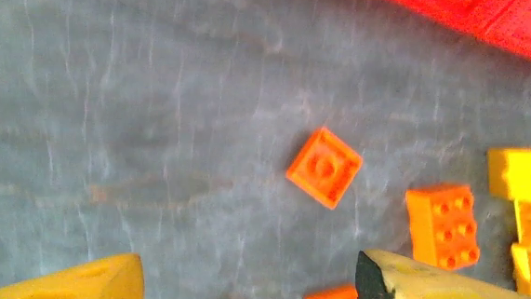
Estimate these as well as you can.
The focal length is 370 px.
Locate the yellow block at (x=517, y=169) first; is the orange lego at (x=325, y=168) on its left or right side in the image? Left.
Is the orange lego at (x=325, y=168) less than 1.5 centimeters wide from edge to edge? (yes/no) No.
